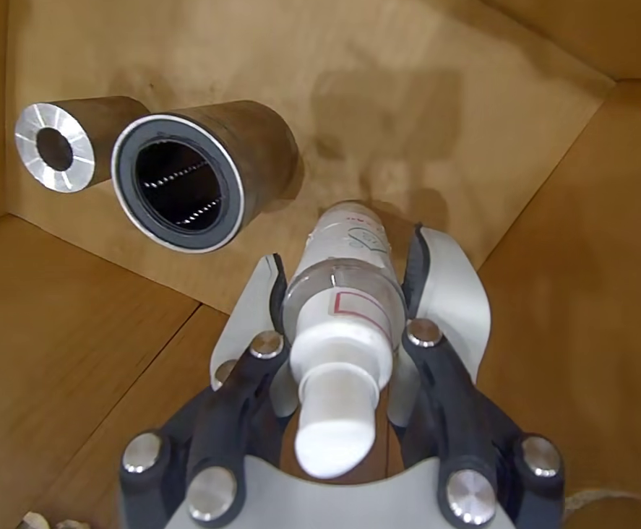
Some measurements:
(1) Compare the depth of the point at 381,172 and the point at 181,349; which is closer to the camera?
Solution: the point at 381,172
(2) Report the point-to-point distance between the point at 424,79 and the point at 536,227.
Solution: 8.6 centimetres
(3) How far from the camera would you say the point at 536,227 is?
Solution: 15.0 centimetres
